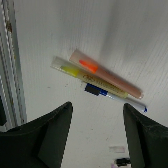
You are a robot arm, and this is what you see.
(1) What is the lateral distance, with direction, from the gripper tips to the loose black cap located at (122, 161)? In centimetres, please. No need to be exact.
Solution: 6 centimetres right
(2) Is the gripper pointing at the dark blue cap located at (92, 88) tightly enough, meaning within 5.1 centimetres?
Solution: yes
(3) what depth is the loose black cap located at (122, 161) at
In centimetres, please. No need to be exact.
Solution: 33 centimetres
